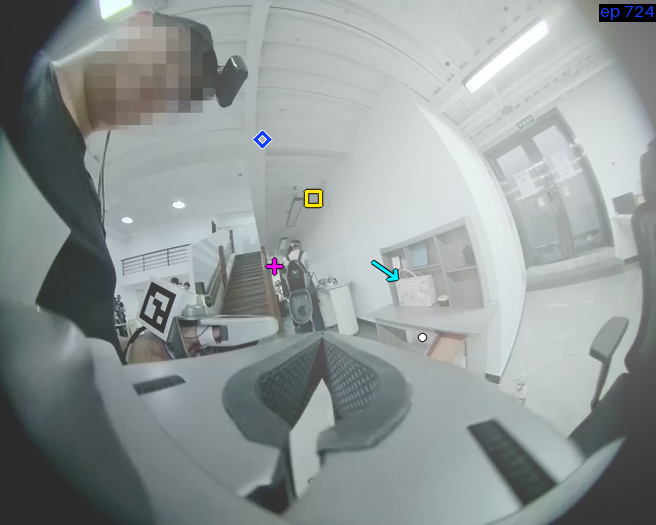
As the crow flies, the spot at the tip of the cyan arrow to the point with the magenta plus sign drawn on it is 14.1 feet.
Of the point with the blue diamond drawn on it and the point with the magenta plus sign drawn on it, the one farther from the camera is the point with the magenta plus sign drawn on it.
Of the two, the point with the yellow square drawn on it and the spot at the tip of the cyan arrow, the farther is the point with the yellow square drawn on it.
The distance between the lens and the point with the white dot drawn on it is 4.4 feet.
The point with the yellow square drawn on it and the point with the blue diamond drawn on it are 6.0 feet apart.
